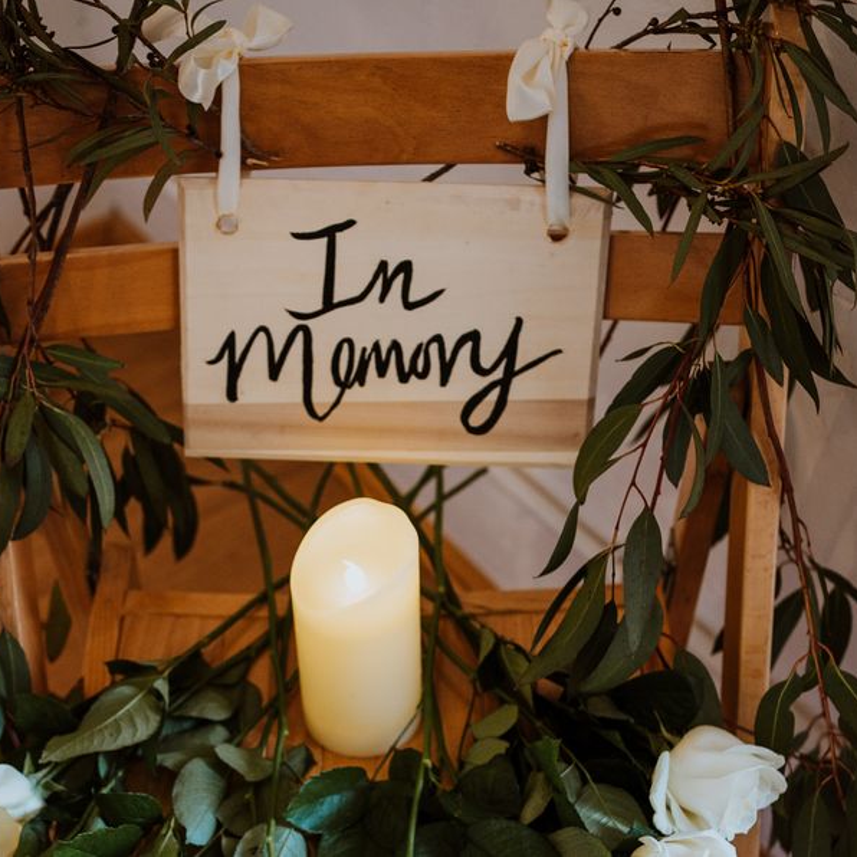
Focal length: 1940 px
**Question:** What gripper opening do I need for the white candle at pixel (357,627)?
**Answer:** about 0.067 m

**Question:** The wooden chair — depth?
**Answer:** about 1.024 m

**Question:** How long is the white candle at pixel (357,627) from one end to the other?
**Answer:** about 0.139 m

